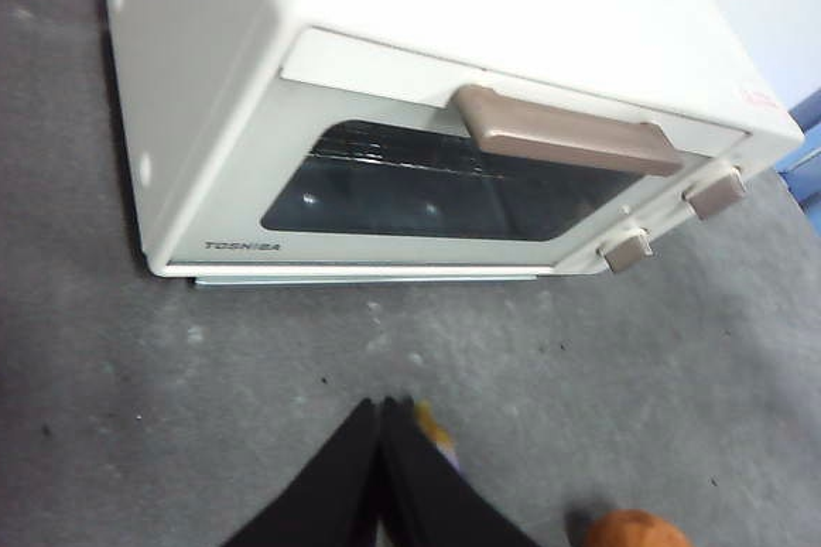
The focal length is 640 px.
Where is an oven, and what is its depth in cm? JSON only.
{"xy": [440, 106], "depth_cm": 26.6}
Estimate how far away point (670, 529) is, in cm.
39.6
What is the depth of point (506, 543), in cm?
7.2
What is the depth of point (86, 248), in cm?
34.6
